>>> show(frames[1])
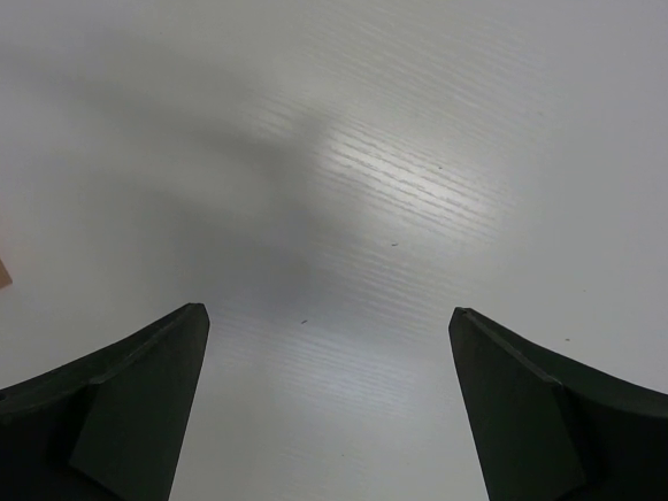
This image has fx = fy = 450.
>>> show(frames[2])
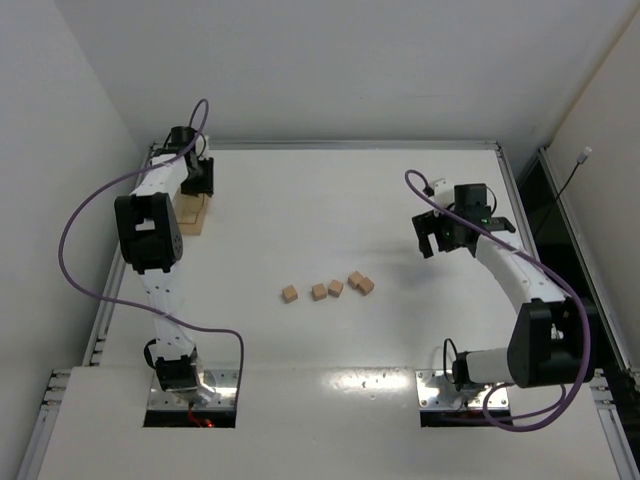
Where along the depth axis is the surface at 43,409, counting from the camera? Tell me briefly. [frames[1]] About 6.8cm from the camera.
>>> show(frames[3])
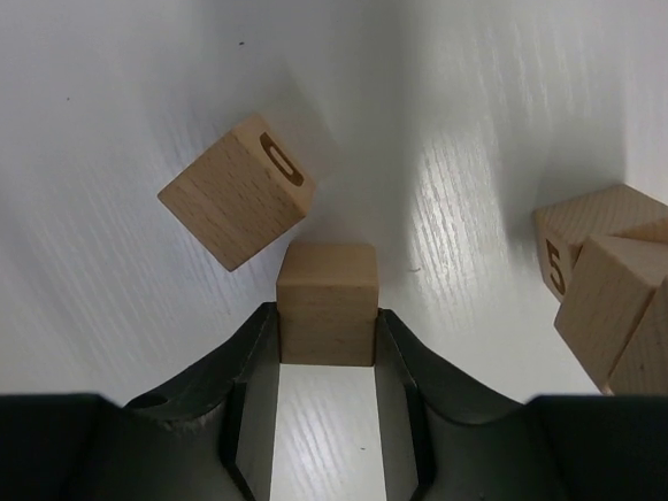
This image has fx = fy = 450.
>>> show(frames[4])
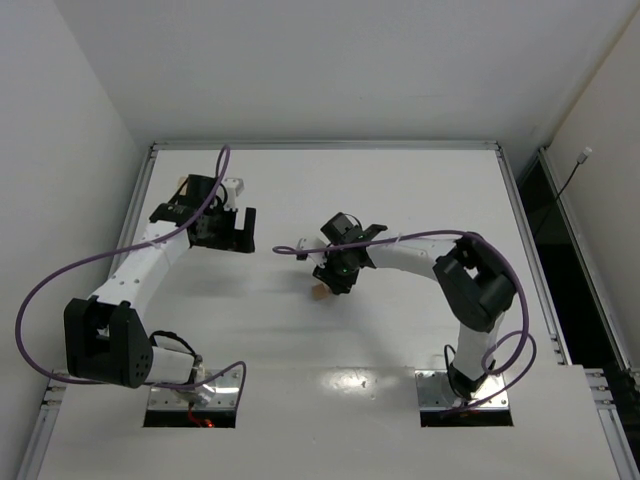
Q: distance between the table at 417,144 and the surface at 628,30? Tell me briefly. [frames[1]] Close to 12.6cm.
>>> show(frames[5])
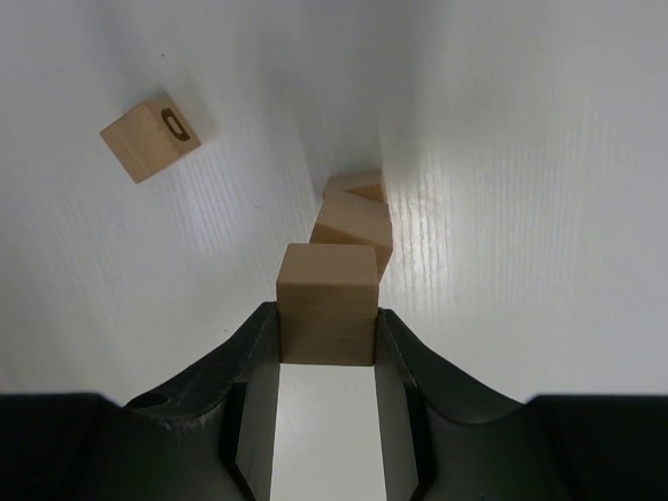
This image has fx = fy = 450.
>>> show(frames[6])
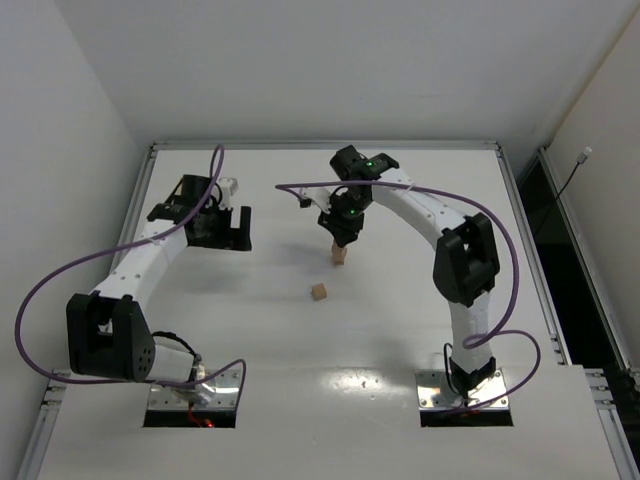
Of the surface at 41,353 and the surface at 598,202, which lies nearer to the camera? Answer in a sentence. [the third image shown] The surface at 598,202 is closer.
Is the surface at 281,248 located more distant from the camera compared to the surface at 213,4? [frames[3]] Yes
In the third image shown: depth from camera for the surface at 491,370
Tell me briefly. Close to 17.4cm.
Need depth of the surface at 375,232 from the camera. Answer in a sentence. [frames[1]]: I'd say 25.0cm.
